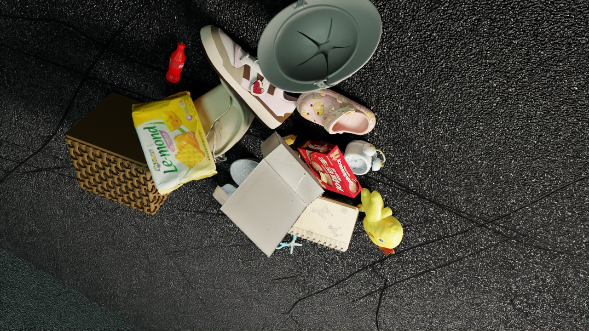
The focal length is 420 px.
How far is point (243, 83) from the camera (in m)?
0.945
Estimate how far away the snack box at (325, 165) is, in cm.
112.3
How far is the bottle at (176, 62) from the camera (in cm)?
108.5
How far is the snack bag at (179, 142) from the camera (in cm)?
109.2
